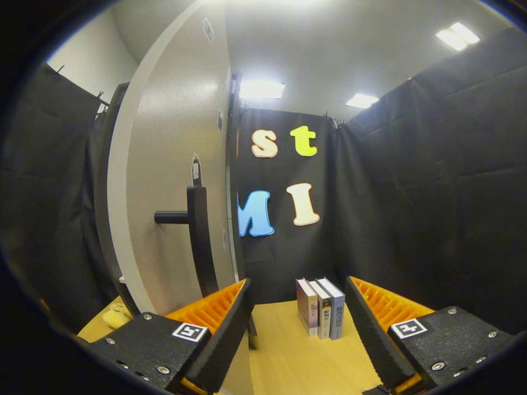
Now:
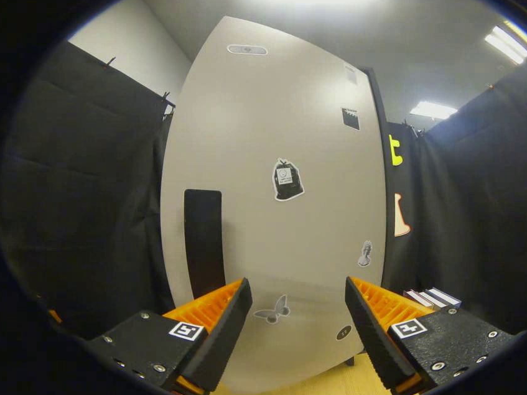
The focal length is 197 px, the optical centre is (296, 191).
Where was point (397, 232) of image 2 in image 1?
[302, 221]
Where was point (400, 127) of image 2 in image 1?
[319, 119]
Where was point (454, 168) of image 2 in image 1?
[366, 158]
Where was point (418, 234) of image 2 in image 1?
[329, 223]
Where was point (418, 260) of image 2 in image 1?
[330, 249]
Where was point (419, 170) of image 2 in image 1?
[333, 160]
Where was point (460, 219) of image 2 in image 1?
[372, 209]
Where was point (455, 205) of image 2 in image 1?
[367, 195]
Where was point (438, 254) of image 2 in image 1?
[351, 242]
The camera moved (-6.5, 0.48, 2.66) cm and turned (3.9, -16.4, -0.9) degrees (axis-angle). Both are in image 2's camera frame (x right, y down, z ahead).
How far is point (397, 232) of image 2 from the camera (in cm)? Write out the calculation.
Match in image 1: (302, 221)
Lens distortion: too large to triangulate
Depth by eye: about 32.9 cm
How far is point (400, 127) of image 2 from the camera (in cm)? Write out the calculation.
Match in image 1: (319, 119)
Lens distortion: too large to triangulate
Depth by eye: about 41.9 cm
